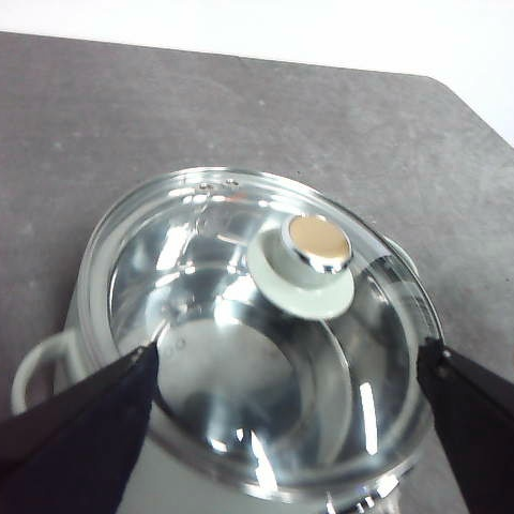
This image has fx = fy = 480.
- How much more must the gripper move forward for its fingers to be level with the green knob at column 310, row 269 (cm)?
- 13.1 cm.
- State whether the green knob at column 310, row 269 appears left or right of the gripper.
- Right.
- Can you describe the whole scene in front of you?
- A shiny metal pot with a clear glass lid sits on a grey, slightly mottled surface. The lid has a pale knob with a tan top and a silver rim, and the pot appears empty. Dark gripper fingers reach in from the lower left and right, and the area beyond the surface is bright white.
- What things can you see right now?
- Pot, glass lid with knob, grey surface, gripper fingers
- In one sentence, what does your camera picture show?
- It shows a metal pot covered by a glass lid on a grey surface, with my dark gripper fingers on either side near the bottom.
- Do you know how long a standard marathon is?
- About 42.2 kilometres
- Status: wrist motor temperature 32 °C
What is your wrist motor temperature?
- My wrist motor temperature is 32 °C.
